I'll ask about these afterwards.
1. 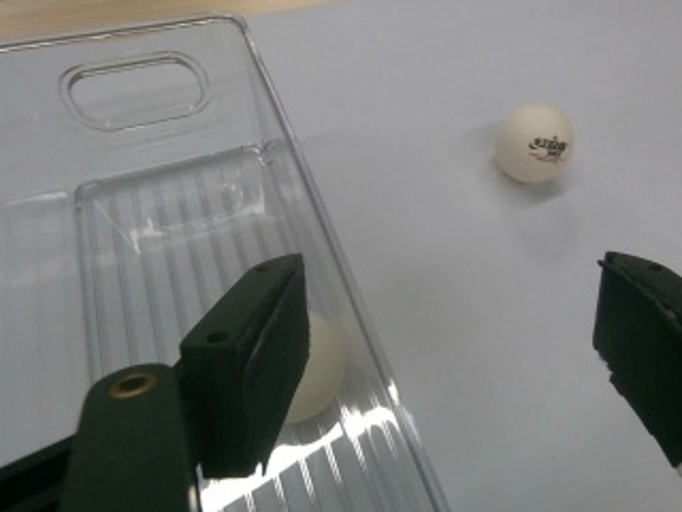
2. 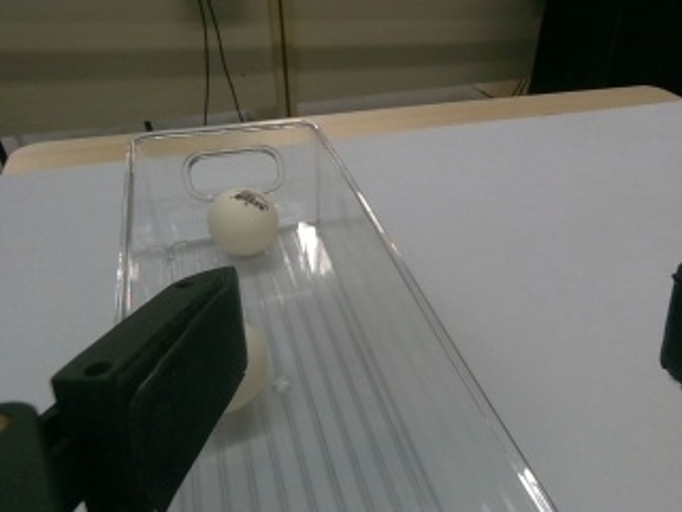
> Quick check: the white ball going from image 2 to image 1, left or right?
right
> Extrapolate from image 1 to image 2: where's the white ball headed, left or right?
left
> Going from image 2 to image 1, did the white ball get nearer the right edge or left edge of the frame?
right edge
